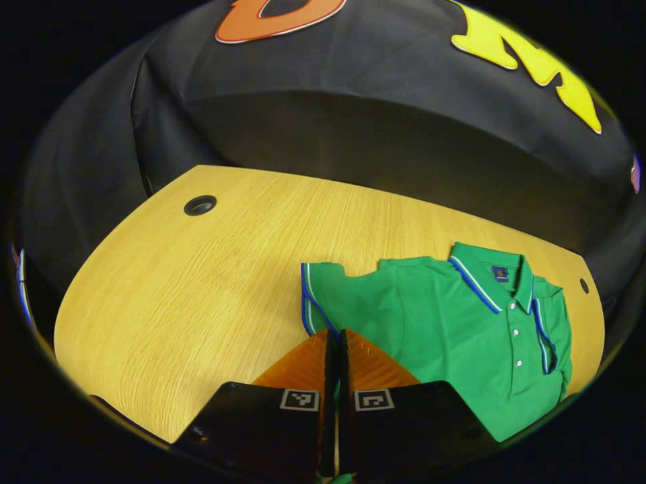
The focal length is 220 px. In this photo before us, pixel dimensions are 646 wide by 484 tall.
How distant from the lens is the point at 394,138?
0.871 feet

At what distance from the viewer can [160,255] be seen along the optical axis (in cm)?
19.3

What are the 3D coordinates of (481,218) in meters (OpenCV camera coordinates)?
(0.280, -0.051, 0.306)

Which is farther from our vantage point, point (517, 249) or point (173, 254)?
point (517, 249)

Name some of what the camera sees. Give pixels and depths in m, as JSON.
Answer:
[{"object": "pale wooden table", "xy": [194, 288], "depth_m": 0.169}, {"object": "green short-sleeved polo shirt", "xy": [449, 323], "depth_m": 0.168}]

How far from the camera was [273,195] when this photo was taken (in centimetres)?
29.7

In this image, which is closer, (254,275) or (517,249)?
(254,275)

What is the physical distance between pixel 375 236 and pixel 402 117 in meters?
0.19

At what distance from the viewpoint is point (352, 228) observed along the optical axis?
25.2cm

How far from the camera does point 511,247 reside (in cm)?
25.1

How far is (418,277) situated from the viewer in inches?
8.14

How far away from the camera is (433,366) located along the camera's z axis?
134 mm

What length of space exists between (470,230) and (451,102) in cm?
21.9

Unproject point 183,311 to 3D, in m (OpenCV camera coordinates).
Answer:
(-0.123, 0.067, 0.150)

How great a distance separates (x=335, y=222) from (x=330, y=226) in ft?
0.04

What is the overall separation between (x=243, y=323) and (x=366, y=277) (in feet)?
0.40

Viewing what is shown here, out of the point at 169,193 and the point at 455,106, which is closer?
the point at 455,106

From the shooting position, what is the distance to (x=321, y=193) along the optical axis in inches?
12.23
